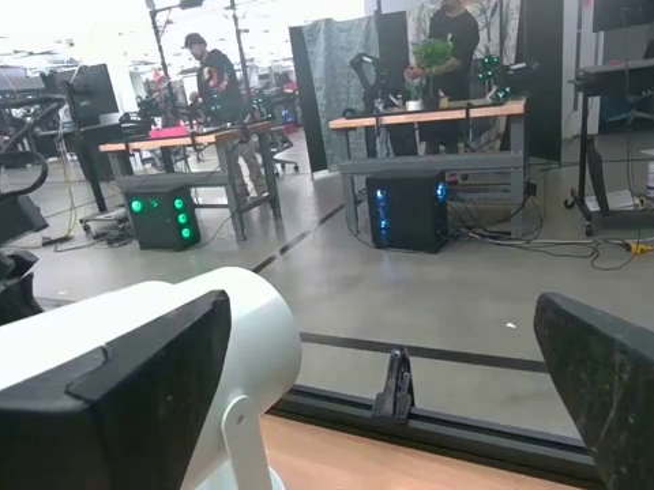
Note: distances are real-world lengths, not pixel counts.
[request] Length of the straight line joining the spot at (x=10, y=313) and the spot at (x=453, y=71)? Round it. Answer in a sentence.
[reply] distance from the spot at (x=10, y=313) to the spot at (x=453, y=71) is roughly 2.6 metres
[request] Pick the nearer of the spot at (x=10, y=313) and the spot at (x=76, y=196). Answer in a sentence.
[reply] The spot at (x=10, y=313) and the spot at (x=76, y=196) differ in depth, and the closer of them is the spot at (x=10, y=313).
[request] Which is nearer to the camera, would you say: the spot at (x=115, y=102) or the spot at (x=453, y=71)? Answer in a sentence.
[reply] Between the spot at (x=115, y=102) and the spot at (x=453, y=71), the one more in the foreground is the spot at (x=453, y=71).
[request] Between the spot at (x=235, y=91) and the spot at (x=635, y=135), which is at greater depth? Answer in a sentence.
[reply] In terms of distance to the camera, between the spot at (x=235, y=91) and the spot at (x=635, y=135) the larger belongs to the spot at (x=635, y=135).
